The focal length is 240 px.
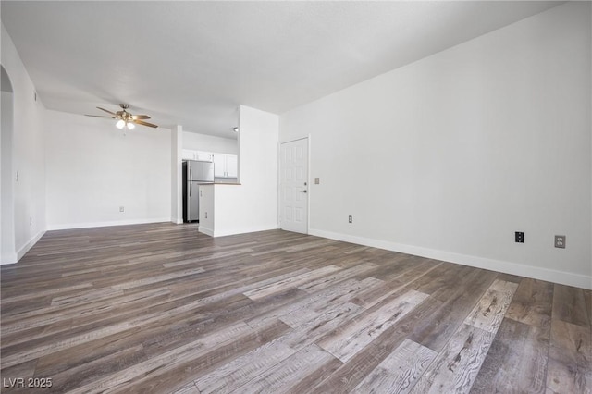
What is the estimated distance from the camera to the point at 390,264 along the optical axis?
8.96 ft

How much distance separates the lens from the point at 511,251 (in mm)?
2457

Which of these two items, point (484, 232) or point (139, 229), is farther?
point (139, 229)

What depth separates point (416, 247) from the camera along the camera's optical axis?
10.3 ft

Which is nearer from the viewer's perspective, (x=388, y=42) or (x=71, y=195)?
(x=388, y=42)

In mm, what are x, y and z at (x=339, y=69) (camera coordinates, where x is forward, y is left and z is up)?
(3342, -599, 1772)

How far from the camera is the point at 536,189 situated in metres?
2.31

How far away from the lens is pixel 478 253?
265cm

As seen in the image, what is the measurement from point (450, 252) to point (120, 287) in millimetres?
3448

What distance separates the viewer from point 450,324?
1.53 meters

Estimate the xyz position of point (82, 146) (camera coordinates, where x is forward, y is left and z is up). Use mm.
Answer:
(5371, 4773, 1129)

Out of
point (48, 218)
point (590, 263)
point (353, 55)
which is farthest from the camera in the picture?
point (48, 218)

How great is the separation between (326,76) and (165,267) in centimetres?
328

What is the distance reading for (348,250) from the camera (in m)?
3.41

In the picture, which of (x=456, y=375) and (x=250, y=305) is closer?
(x=456, y=375)

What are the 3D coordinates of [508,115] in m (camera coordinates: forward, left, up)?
(2.46, -2.18, 0.84)

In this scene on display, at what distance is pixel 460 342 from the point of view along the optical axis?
134cm

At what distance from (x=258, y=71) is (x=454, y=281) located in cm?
346

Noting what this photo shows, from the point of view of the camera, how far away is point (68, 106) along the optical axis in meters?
4.80

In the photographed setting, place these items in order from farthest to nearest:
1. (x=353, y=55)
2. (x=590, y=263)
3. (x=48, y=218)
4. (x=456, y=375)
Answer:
(x=48, y=218)
(x=353, y=55)
(x=590, y=263)
(x=456, y=375)

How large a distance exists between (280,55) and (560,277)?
3.69 metres

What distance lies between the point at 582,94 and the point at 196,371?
3558 mm

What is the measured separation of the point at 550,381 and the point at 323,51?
128 inches
